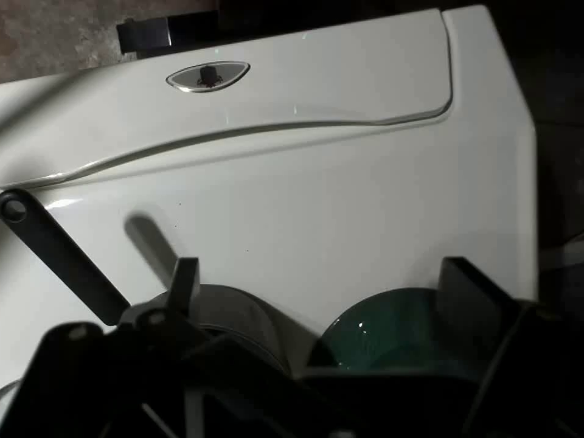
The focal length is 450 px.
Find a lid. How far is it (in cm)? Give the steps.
Position in the image: (111, 111)
Edges: (201, 49), (215, 133)
Apparent size = √((215 - 201)² + (133 - 49)²) = 85 px
Physical size ≈ 8.9 cm
Distance from the camera = focal length × physical size / apparent size = 450 × 8.9 / 85 = 47.1 cm
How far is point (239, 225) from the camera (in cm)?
48.2
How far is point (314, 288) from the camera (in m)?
0.501
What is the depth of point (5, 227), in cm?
47.2
